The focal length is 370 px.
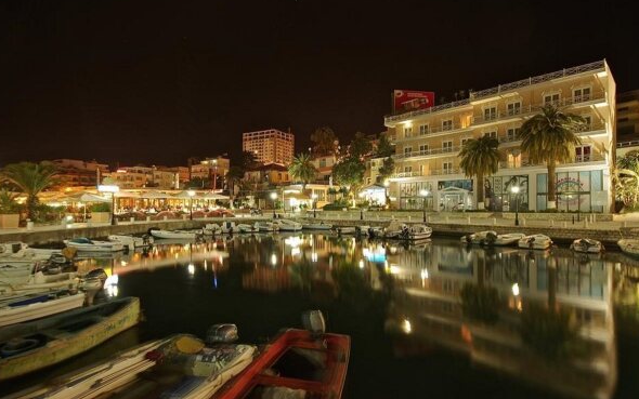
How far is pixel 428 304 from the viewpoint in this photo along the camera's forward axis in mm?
14459

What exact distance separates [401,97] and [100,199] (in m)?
48.4

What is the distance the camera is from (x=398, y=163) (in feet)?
188

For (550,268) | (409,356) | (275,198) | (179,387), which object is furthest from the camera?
(275,198)

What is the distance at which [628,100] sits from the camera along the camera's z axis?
6334cm

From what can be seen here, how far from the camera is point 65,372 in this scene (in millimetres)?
8407

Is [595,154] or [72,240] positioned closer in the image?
[72,240]

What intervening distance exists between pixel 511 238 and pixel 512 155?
19167mm

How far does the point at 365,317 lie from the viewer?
13.0 meters

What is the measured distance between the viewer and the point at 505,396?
7672 mm

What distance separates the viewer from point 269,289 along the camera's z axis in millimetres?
17207

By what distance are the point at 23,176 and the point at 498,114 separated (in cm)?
5121

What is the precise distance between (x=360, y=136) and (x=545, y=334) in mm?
59834

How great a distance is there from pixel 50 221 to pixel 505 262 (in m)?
38.5

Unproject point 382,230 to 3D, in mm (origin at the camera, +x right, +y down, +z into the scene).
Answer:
(6416, 3182, 37371)

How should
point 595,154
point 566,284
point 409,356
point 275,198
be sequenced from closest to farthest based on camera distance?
1. point 409,356
2. point 566,284
3. point 595,154
4. point 275,198

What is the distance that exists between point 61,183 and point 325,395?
143 feet

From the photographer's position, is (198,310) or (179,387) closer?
(179,387)

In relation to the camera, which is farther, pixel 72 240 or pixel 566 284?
pixel 72 240

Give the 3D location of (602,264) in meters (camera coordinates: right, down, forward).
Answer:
(17.01, 3.91, 22.15)

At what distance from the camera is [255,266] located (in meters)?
23.1

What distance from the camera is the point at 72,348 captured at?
8.95 meters

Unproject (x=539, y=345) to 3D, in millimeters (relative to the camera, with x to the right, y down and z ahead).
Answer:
(6172, 4094, 10320)
